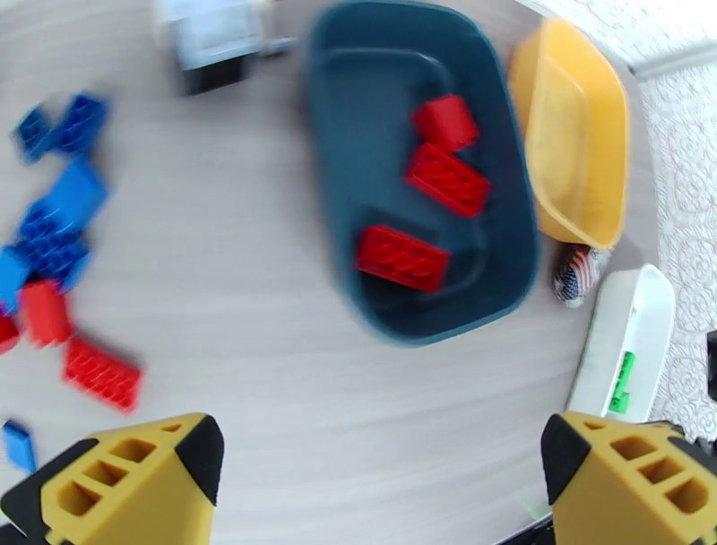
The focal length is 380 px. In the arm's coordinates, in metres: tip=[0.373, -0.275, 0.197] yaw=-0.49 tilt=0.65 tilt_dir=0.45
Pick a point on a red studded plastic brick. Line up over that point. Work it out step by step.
Red studded plastic brick: pixel (394, 256)
Going straight down, the gripper lands at: (263, 339)
Gap right in the picture ≈ 0.089 m
Gap up in the picture ≈ 0.060 m
Picture right, in the arm's axes = (cos(yaw), sin(yaw)) = (cos(-0.49), sin(-0.49)) = (0.882, -0.471)
Picture up, in the arm's axes = (-sin(yaw), cos(yaw)) = (0.471, 0.882)
Move = gap right × picture right + gap up × picture up = 0.089 × (0.882, -0.471) + 0.060 × (0.471, 0.882) = (0.107, 0.011) m
Goal = tip + move = (0.373, -0.275) + (0.107, 0.011) = (0.480, -0.264) m
Distance to move = √(0.107² + 0.011²) = 0.108 m
Lined up before the move (within 0.02 m)? 0.108 ≥ 0.02, so no
